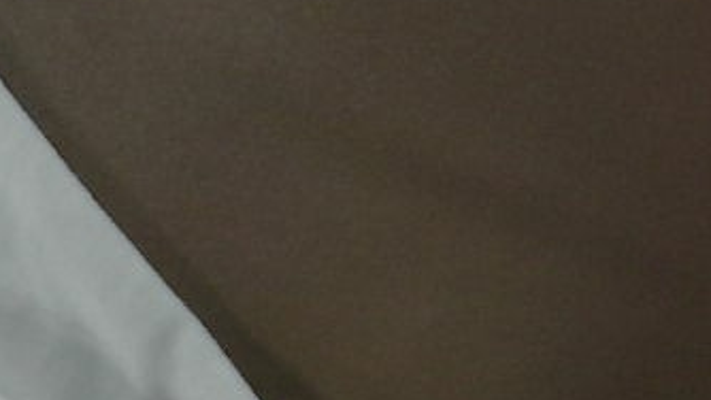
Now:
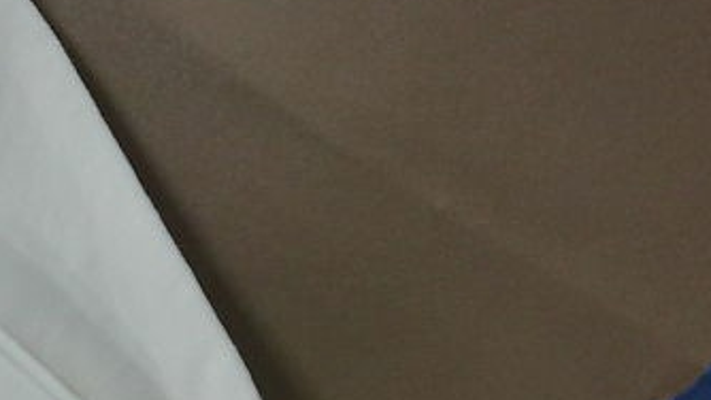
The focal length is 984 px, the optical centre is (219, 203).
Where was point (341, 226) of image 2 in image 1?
[306, 339]
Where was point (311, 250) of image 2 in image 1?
[270, 367]
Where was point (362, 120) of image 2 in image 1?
[333, 212]
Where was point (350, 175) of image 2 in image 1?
[317, 278]
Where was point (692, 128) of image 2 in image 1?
out of view
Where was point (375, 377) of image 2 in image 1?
out of view
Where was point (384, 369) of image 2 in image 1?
out of view
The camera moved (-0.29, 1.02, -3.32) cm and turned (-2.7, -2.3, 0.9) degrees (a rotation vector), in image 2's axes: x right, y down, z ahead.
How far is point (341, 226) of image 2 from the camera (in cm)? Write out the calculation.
Same point in image 1: (306, 339)
Lens distortion: small
Without the rotation = (306, 339) rotated by (2.7, 2.3, -0.9) degrees = (347, 291)
Disparity in y = 291 - 226 = 65 px
Pixels from centre = 291 - 203 = 88 px
Depth = (focal length * move down - pixels from centre * move ahead) / disparity = (984 * 1.02 - 88 * (-3.32)) / 65 = (1003.68 - (-292.16)) / 65 = 1295.84 / 65 = 19.9 cm
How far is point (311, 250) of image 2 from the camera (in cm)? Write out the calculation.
Same point in image 1: (270, 367)
Lens distortion: small
Without the rotation = (270, 367) rotated by (2.7, 2.3, -0.9) degrees = (311, 319)
Disparity in y = 319 - 250 = 69 px
Pixels from centre = 319 - 203 = 116 px
Depth = (focal length * move down - pixels from centre * move ahead) / disparity = (984 * 1.02 - 116 * (-3.32)) / 69 = (1003.68 - (-385.12)) / 69 = 1388.8 / 69 = 20.1 cm
